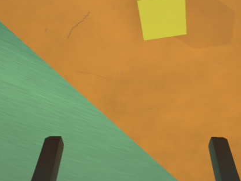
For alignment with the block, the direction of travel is right.
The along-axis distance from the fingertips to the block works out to 3.0 inches.
